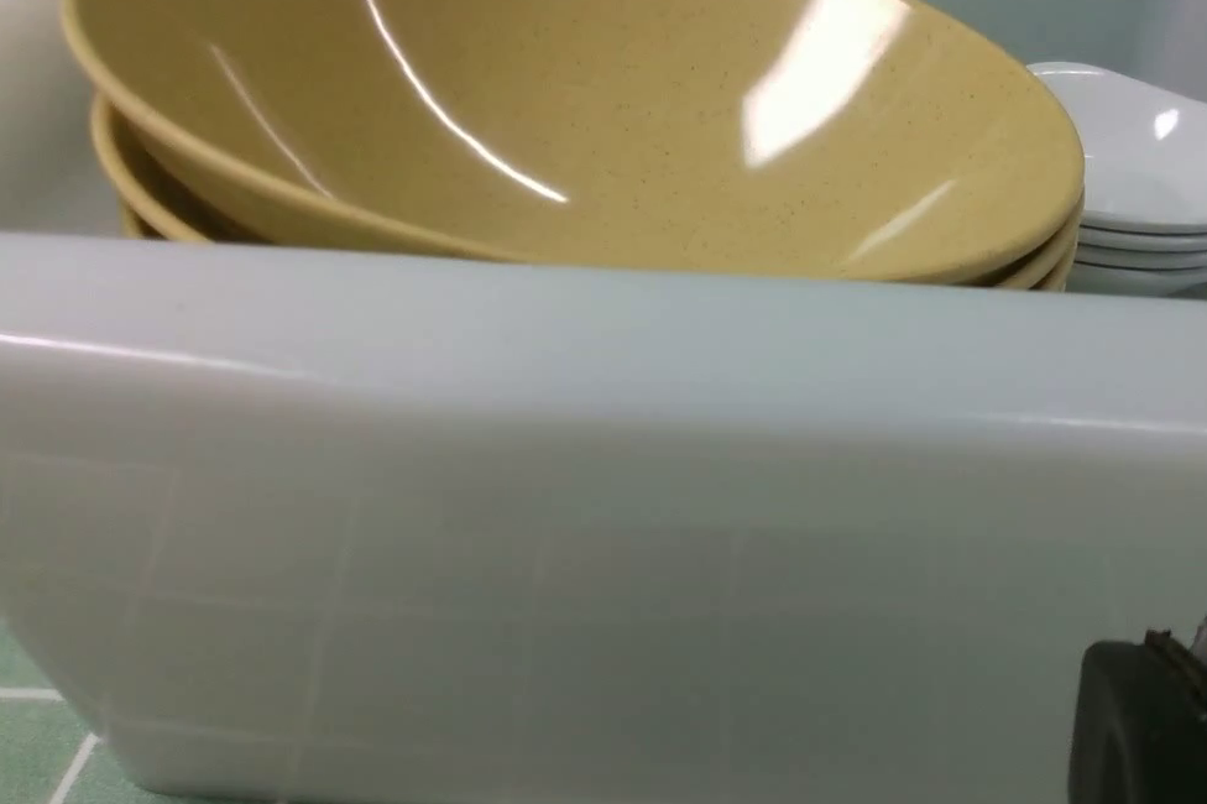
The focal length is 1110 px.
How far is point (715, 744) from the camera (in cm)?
20.5
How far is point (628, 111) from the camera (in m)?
0.342
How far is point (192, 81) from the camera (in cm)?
24.0
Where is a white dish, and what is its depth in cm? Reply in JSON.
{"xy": [1191, 166], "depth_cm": 44.1}
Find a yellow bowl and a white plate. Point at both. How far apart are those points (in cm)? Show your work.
Yellow bowl: at (774, 126), depth: about 34.2 cm
White plate: at (1159, 238), depth: about 37.3 cm
Difference in the image plane: about 13.2 cm
Depth difference = 37.3 - 34.2 = 3.1 cm
Distance = sqrt(difference in the image plane^2 + depth difference^2) = sqrt(13.2^2 + 3.1^2) = 13.6 cm
